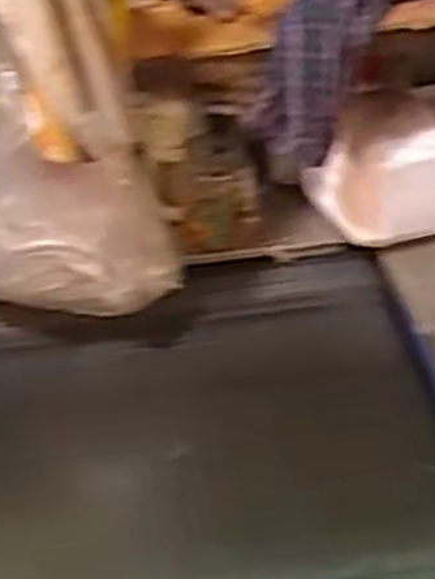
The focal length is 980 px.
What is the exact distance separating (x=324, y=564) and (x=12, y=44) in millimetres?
485

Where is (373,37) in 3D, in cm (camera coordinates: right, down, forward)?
(14.7, -23.8, 92.7)

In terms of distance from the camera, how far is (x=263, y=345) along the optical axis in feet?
3.315

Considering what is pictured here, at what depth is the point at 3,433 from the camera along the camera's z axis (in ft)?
3.189

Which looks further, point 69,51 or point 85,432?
point 85,432

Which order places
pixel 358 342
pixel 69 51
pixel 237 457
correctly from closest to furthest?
pixel 69 51 < pixel 237 457 < pixel 358 342

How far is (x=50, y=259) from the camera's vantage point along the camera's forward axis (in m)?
0.926

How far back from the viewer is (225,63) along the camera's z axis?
0.950 meters

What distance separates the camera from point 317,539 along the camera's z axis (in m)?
0.793

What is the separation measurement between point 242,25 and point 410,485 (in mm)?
467

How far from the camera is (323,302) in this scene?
3.468 ft

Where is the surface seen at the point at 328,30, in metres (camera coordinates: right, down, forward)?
(0.104, -0.242, 0.921)

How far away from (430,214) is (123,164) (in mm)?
388

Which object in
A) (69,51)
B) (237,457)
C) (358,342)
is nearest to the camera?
(69,51)

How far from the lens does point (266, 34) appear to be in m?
0.949

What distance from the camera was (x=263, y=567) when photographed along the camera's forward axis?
2.585 ft

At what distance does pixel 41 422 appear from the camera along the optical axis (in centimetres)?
98.2

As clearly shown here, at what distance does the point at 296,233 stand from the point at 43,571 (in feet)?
1.593

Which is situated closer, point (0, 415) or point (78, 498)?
point (78, 498)

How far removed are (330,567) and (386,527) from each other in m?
0.056

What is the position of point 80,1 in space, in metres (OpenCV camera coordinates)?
(-0.108, -0.228, 0.797)

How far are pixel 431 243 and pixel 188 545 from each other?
481mm

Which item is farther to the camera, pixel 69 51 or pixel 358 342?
pixel 358 342
